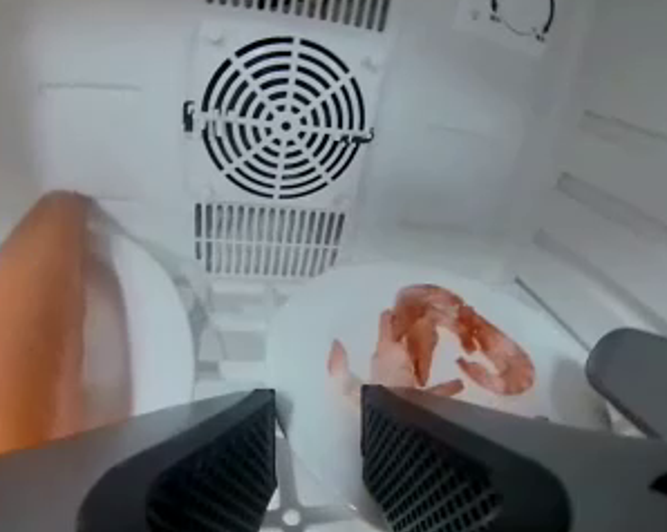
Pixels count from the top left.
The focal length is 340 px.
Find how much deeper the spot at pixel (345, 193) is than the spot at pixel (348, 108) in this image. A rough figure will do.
0.03 m

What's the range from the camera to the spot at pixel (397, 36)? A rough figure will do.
0.14 m

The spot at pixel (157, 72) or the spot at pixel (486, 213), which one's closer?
The spot at pixel (157, 72)

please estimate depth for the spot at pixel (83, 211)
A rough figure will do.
0.15 m

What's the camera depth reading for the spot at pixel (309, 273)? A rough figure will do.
0.21 m

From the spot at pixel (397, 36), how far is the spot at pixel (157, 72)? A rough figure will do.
0.12 m

